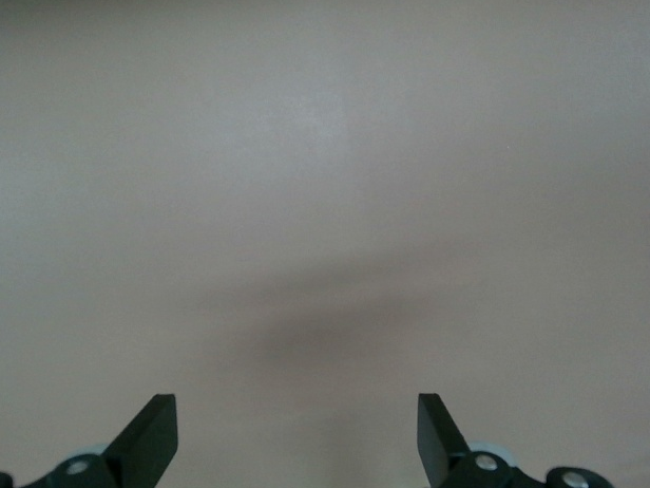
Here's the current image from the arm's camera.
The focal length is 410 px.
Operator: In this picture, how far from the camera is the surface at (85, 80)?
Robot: Around 55.7cm
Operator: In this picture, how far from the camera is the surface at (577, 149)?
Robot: Around 58.7cm
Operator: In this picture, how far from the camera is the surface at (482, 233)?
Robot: Around 60.2cm
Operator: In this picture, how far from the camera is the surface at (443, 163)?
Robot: Around 58.6cm
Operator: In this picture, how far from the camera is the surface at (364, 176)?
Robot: Around 58.6cm
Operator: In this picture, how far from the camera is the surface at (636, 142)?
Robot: Around 58.7cm
